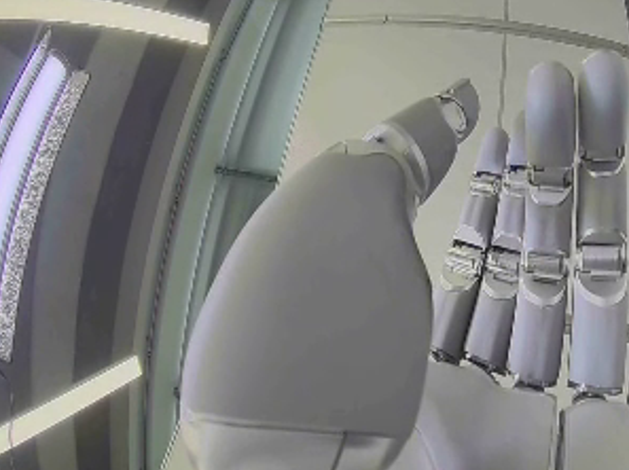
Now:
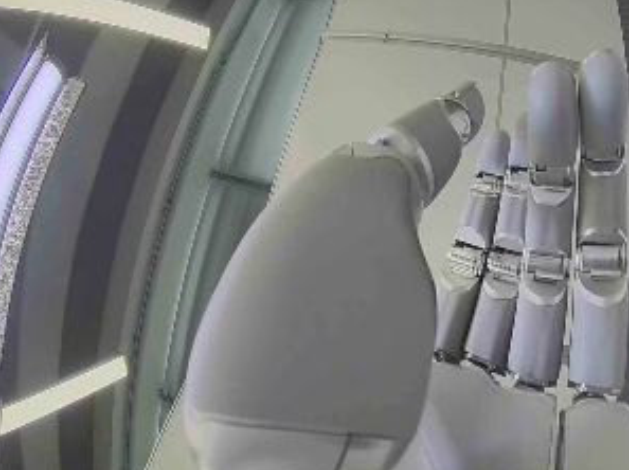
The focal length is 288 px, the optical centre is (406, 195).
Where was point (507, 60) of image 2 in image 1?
[509, 35]
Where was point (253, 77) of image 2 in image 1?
[254, 70]
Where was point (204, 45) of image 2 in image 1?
[204, 41]
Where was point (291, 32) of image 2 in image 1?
[290, 23]
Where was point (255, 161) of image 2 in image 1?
[259, 154]
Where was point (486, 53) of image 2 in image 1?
[487, 30]
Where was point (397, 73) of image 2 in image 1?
[398, 54]
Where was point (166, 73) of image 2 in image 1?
[167, 71]
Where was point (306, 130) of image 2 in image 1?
[309, 117]
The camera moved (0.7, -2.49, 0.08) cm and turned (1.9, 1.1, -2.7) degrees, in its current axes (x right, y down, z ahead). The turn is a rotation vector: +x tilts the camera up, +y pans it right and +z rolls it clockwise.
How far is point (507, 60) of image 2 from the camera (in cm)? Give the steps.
In image 1: (509, 35)
Lens distortion: too large to triangulate
Depth by eye ≈ 112.0 cm
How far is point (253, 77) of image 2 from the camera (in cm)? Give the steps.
In image 1: (254, 70)
Lens distortion: too large to triangulate
Depth by eye ≈ 168.0 cm
